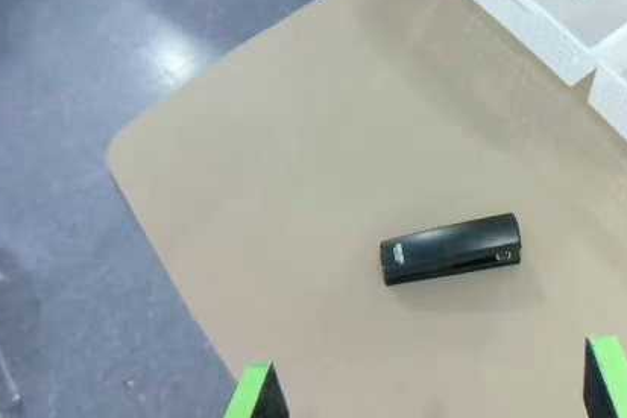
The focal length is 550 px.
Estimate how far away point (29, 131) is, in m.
1.637
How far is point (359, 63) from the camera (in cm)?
55.6
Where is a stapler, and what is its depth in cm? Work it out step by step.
Location: (450, 250)
Edge pixels: (381, 261), (519, 237)
Span in pixels = √((519 - 381)² + (261 - 237)²) = 140 px
True span ≈ 11.2 cm
Distance = focal length × true span / span in pixels = 550 × 11.2 / 140 = 44.0 cm
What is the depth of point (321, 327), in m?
0.457
